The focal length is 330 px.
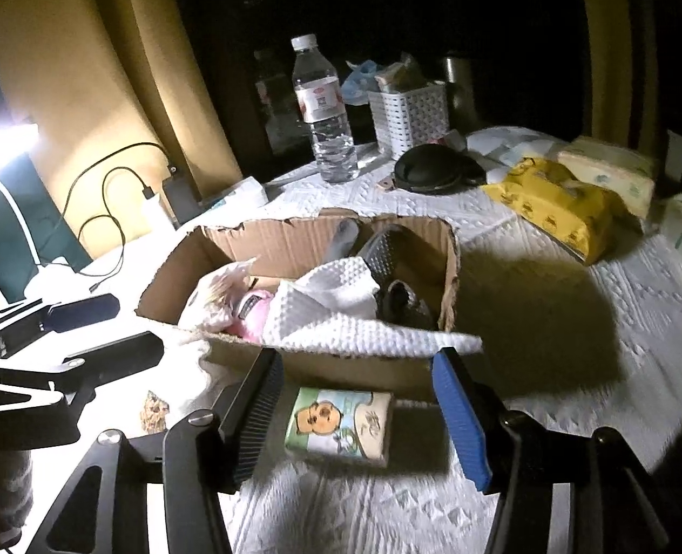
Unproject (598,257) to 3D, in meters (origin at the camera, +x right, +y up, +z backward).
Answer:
(0.248, 0.017, -0.251)

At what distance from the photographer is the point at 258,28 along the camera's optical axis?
1.376ft

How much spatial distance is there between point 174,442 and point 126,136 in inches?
18.07

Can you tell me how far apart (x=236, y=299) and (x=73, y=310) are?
0.148 metres

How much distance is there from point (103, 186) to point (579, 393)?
60.9cm

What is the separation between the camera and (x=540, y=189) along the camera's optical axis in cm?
27.5

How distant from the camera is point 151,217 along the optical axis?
1.338 ft

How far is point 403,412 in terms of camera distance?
21.2 cm

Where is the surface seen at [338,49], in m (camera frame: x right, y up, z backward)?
(-0.009, 0.388, -0.472)

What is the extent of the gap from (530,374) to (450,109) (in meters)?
0.443

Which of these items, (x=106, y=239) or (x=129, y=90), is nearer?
(x=129, y=90)

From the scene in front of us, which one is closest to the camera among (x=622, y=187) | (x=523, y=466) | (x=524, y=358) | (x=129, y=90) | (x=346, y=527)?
(x=523, y=466)

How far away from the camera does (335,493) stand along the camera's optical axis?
178 mm

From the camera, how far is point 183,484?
2.18 inches

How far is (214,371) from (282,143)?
0.495m

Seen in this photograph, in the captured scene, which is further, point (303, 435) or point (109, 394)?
point (109, 394)

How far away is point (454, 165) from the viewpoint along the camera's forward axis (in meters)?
0.378

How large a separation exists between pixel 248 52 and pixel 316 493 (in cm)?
58.4

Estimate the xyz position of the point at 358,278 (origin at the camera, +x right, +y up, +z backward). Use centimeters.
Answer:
(1.4, -0.1, -25.8)

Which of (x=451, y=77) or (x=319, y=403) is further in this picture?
(x=451, y=77)

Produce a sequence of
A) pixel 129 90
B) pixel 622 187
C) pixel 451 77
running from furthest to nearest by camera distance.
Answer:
pixel 451 77 → pixel 129 90 → pixel 622 187

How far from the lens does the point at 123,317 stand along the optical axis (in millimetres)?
353

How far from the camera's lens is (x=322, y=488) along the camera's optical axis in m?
0.182
